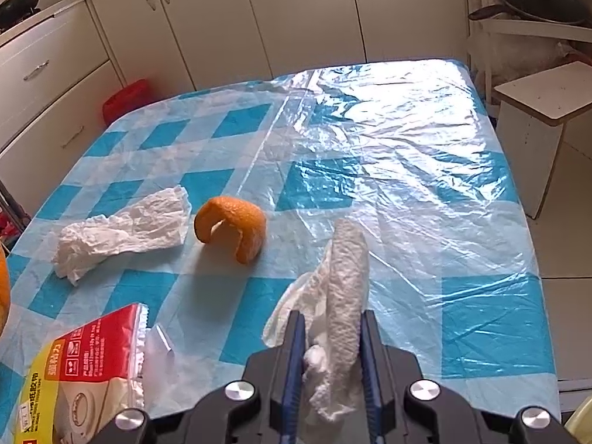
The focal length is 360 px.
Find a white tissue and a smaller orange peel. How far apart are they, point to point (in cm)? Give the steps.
White tissue: at (155, 222), depth: about 26.0 cm
Smaller orange peel: at (220, 211), depth: about 20.3 cm
Difference across the image: about 7.4 cm
Depth difference = 26.0 - 20.3 = 5.7 cm
Total distance = sqrt(difference across the image^2 + depth difference^2) = sqrt(7.4^2 + 5.7^2) = 9.3 cm
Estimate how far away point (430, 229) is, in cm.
20.7
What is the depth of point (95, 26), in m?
1.132
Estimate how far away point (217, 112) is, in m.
0.392
